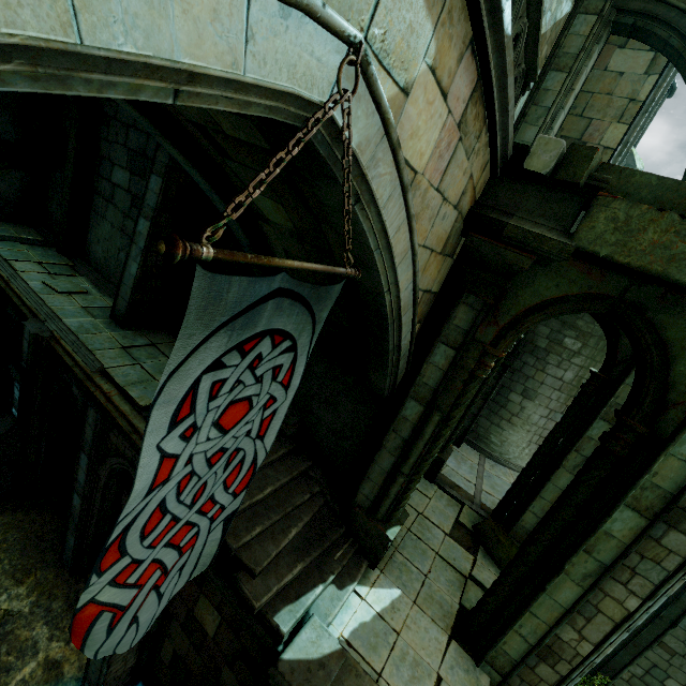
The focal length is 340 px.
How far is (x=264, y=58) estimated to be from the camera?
1.65 meters

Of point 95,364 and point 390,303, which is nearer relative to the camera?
point 390,303

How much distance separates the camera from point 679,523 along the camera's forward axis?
4664 millimetres

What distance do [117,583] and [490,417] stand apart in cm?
1338

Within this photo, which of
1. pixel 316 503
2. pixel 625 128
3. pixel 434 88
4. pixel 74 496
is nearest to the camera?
pixel 434 88

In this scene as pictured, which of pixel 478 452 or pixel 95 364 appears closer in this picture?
pixel 95 364

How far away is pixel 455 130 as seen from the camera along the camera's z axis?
379 centimetres

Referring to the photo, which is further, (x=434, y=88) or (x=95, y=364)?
(x=95, y=364)

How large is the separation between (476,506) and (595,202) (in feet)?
29.0

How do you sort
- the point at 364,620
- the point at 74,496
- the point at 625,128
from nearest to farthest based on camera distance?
the point at 364,620 → the point at 74,496 → the point at 625,128

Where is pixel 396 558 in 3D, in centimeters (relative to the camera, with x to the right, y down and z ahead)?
(118, 482, 765)

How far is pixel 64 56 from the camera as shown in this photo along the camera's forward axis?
119cm

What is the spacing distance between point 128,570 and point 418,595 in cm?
618

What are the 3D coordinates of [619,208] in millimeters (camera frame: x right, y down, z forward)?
(3665, -1786, 4555)

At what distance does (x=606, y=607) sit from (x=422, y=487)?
5.30 meters

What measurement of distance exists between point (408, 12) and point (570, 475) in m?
9.93

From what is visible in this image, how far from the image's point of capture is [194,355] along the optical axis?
6.72 feet

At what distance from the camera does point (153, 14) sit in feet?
4.13

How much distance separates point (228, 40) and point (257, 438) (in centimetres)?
305

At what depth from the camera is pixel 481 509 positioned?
10.5m

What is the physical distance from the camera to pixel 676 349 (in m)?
4.52

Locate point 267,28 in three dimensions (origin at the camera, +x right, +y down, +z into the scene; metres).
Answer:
(-0.35, -1.46, 1.60)

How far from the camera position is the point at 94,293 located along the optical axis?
10984 millimetres
